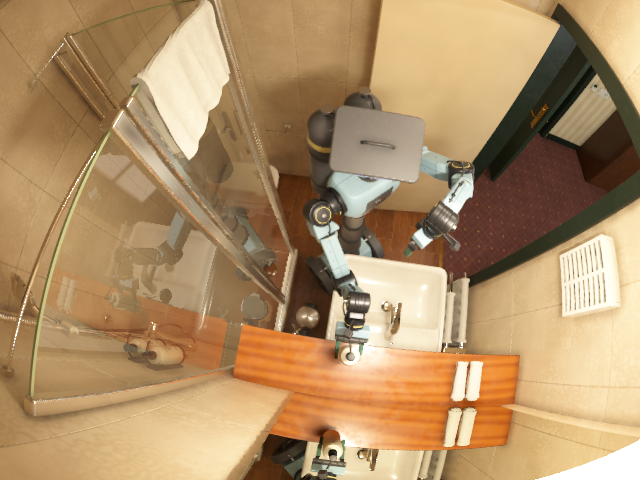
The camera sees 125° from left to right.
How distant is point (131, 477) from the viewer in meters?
0.204

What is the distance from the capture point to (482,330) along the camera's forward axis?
1.407m

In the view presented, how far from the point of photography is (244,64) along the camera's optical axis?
1.569 m

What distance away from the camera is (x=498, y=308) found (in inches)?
50.76

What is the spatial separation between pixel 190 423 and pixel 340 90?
184.3cm

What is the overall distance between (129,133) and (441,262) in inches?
99.97

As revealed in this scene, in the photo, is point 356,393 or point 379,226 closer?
point 356,393

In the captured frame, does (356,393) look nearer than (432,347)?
Yes

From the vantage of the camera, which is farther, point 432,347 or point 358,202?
point 432,347

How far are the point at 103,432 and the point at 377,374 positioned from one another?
0.939m

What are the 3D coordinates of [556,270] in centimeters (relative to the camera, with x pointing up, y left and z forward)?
(-11.9, -92.6, 88.3)

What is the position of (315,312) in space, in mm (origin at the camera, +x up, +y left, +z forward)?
(-532, 33, 2106)

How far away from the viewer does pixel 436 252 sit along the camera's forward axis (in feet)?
8.207

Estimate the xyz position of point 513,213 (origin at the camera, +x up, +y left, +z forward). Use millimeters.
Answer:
(280, -2045, 2626)

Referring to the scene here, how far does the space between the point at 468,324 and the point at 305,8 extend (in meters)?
2.010

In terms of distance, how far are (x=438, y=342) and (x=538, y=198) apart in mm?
2460

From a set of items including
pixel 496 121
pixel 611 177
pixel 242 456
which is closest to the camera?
pixel 242 456

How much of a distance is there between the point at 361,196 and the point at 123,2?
4.572 ft

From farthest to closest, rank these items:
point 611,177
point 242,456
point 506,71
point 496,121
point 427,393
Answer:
point 611,177, point 496,121, point 506,71, point 427,393, point 242,456

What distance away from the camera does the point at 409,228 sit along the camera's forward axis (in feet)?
8.477

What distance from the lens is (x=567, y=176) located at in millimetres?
2802

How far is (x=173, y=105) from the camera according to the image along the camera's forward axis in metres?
0.483

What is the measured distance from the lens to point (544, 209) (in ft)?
8.666
